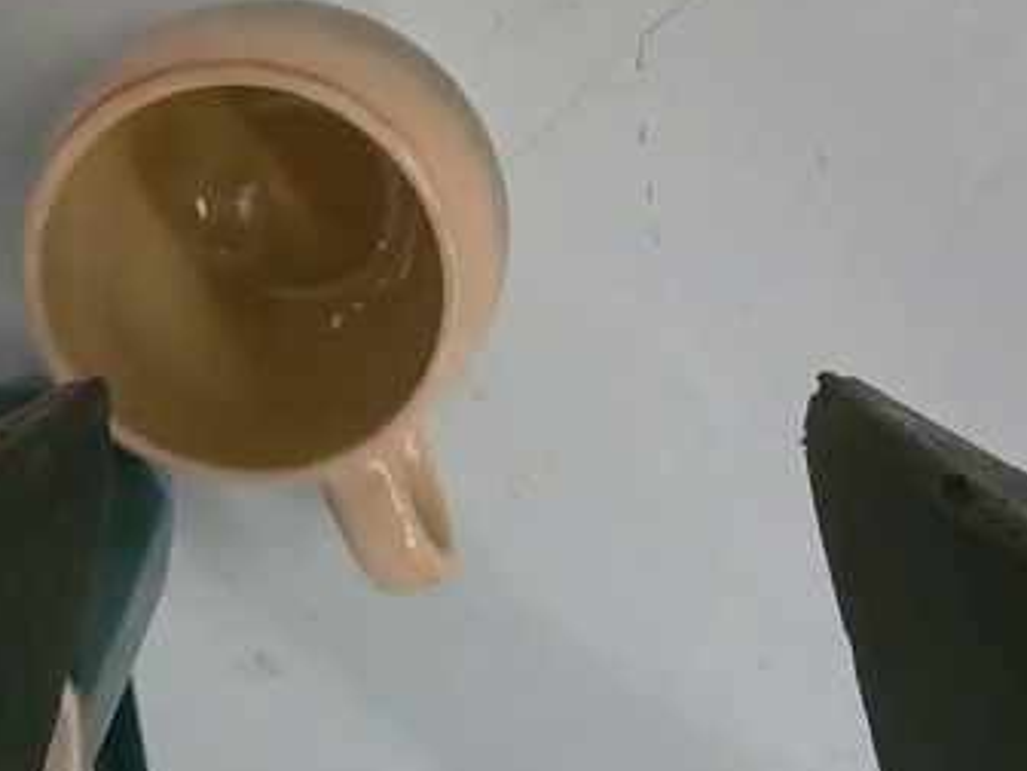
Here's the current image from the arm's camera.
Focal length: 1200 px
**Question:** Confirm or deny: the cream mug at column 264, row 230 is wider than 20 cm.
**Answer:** No

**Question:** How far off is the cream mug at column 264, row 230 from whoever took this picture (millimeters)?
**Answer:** Roughly 310 mm

